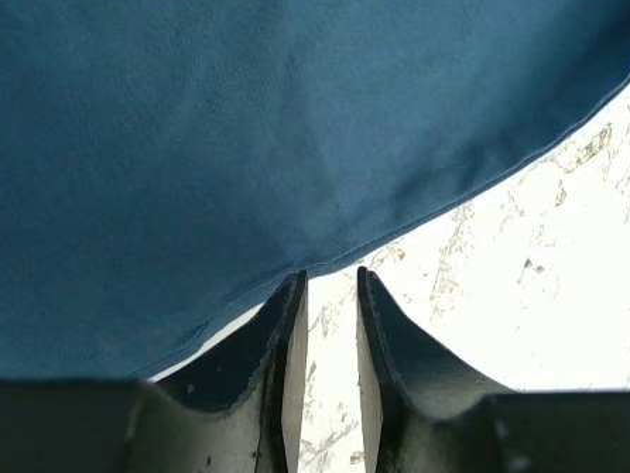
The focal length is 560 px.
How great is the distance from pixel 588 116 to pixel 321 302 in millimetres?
110

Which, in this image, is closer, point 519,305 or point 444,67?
point 444,67

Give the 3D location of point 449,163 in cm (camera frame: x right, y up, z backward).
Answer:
(4.3, 2.4, -17.6)

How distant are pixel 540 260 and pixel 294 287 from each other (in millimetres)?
124

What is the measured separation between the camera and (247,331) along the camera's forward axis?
10.2cm

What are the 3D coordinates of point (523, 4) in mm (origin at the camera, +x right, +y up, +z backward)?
(63, 70, -162)

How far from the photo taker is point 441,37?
15.5cm

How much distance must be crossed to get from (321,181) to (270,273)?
3.1 cm

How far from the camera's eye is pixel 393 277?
0.187 metres

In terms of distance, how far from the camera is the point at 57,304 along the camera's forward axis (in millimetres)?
141

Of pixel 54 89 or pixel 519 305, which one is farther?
pixel 519 305

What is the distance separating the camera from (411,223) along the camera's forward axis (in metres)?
0.177

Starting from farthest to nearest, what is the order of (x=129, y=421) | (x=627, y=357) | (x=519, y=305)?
(x=627, y=357)
(x=519, y=305)
(x=129, y=421)

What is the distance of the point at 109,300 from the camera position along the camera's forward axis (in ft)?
0.480

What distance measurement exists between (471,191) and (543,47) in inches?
2.04

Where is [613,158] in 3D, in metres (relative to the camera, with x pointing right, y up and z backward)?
(0.119, 0.031, -0.213)

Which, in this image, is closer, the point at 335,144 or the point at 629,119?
the point at 335,144

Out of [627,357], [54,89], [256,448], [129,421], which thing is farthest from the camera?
[627,357]

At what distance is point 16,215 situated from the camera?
128 mm

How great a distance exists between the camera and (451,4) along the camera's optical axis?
5.95 inches

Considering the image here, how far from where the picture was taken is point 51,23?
115mm

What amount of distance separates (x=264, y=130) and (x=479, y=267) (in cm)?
10.3

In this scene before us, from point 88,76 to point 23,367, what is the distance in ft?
0.248
